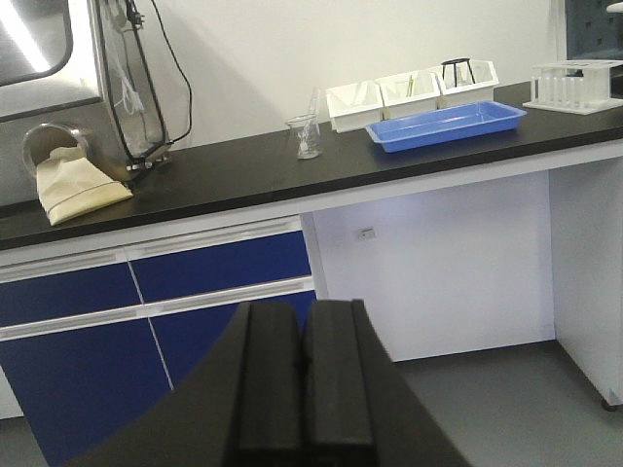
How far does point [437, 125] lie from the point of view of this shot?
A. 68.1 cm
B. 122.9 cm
B
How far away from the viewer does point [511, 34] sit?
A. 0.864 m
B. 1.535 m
B
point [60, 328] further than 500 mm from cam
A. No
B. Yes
B
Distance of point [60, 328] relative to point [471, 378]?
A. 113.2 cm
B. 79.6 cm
A
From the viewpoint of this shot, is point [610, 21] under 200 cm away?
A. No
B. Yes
B
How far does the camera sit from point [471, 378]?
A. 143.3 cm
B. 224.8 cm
A
